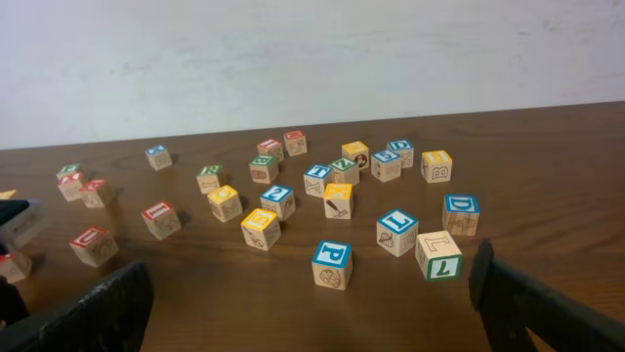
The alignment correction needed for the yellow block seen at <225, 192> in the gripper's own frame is 0.11 m to the left and 0.11 m down.
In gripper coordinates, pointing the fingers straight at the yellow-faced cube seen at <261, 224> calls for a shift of 0.05 m to the left and 0.12 m down.
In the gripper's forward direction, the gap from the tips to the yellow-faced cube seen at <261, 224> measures 0.21 m.
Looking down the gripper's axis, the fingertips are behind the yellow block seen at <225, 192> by 0.28 m.
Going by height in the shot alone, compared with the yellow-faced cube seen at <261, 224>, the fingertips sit lower.
